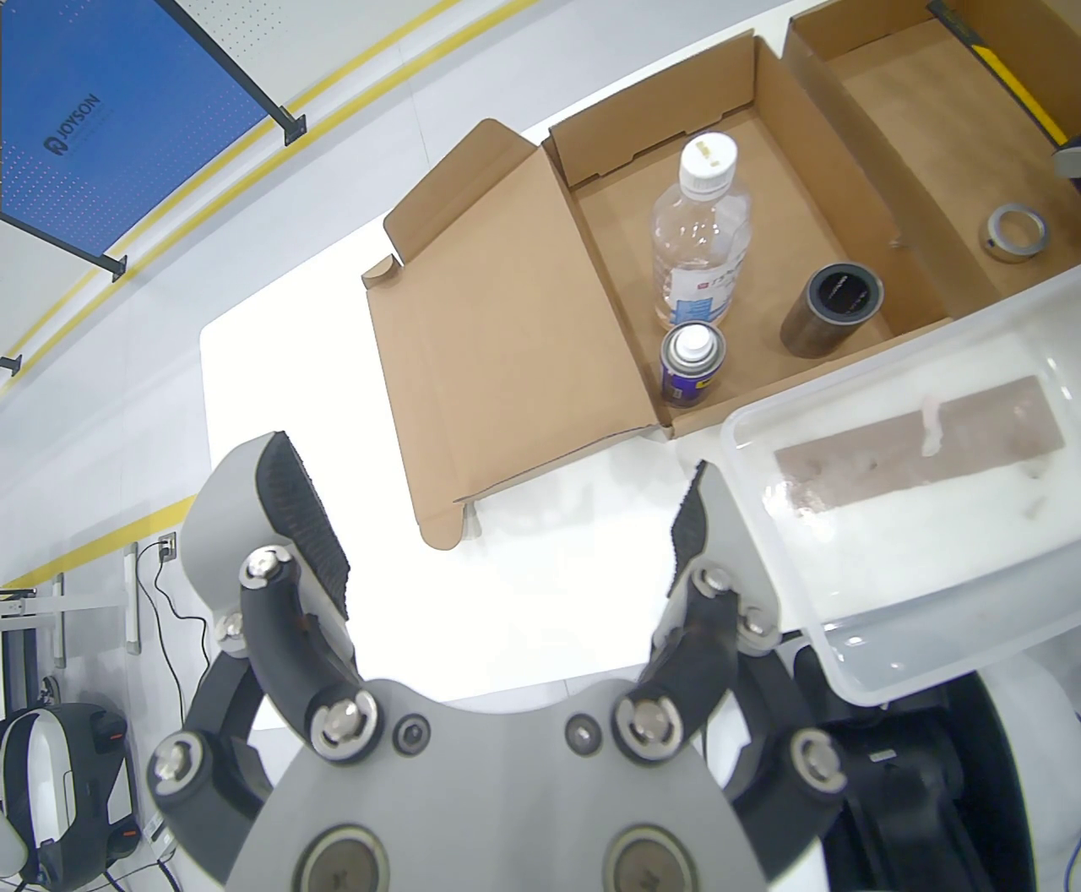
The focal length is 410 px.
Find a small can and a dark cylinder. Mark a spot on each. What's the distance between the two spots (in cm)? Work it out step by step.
Small can: pixel (692, 351), depth ≈ 28.0 cm
Dark cylinder: pixel (842, 296), depth ≈ 29.7 cm
Gap in the image plane ≈ 13.7 cm
Depth gap = 29.7 - 28.0 = 1.7 cm
Straight-line distance = √(gap in the image plane² + depth gap²) = √(13.7² + 1.7²) = 13.8 cm
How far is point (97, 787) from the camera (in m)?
1.408
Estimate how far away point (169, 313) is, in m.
1.985
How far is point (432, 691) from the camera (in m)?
0.420
